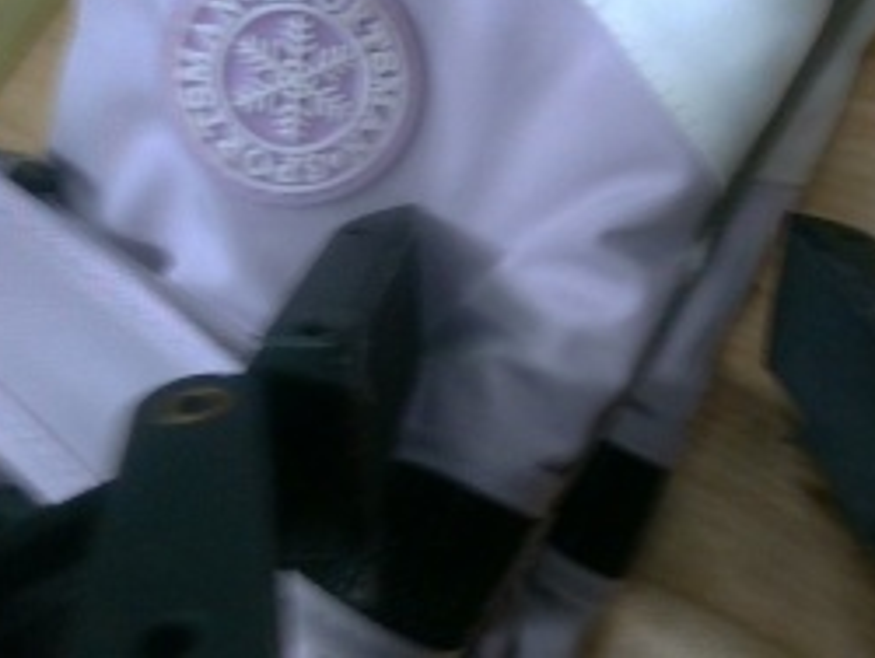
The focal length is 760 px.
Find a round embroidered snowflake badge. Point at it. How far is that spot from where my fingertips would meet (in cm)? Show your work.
Where the fingertips would meet: at (580, 281), depth ≈ 11.2 cm
Round embroidered snowflake badge: at (292, 36), depth ≈ 9.9 cm
Forward = object depth − fingertip depth = 9.9 − 11.2 = -1.3 cm
Right of the fingertips ≈ -3.9 cm
Down from the fingertips ≈ -3.3 cm
Straight-line distance = √(forward² + right² + down²) = √((-1.3)² + (-3.9)² + (-3.3)²) = 5.3 cm
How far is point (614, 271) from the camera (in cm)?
9.6
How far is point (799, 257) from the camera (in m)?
0.088
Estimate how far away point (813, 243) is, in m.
0.087
